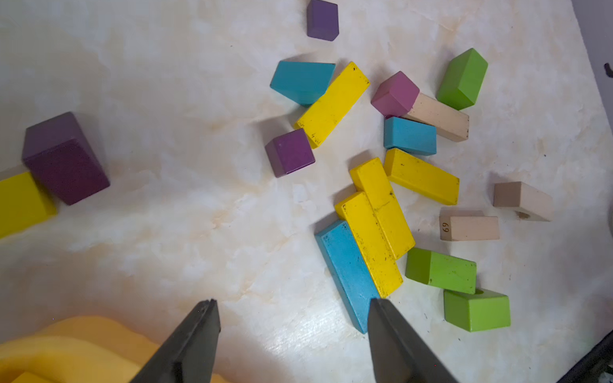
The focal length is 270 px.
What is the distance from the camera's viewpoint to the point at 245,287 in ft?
0.733

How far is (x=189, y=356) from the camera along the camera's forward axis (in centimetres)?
7.4

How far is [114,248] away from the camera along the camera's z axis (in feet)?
0.613

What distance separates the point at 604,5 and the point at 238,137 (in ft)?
2.340

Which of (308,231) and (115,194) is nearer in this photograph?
(115,194)

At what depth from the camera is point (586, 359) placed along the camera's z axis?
394 millimetres

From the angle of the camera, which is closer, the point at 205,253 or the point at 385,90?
the point at 205,253

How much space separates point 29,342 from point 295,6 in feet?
0.977

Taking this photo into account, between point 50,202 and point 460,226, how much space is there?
36.4cm

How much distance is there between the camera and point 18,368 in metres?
0.160

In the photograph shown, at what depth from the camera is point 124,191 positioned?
0.190m

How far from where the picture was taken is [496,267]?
0.344m

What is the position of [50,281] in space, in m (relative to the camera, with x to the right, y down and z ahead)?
(-0.169, 0.056, 0.172)

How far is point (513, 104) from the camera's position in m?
0.383

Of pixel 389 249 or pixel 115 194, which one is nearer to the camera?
pixel 115 194

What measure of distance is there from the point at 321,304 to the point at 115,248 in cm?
17.3

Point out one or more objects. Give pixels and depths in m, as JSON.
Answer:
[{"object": "blue bar", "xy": [348, 272], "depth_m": 0.246}, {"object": "tray", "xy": [73, 346], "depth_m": 0.126}, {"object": "dark purple block", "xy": [66, 160], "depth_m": 0.159}]

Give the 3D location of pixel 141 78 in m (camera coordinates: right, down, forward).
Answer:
(-0.131, -0.084, 0.197)
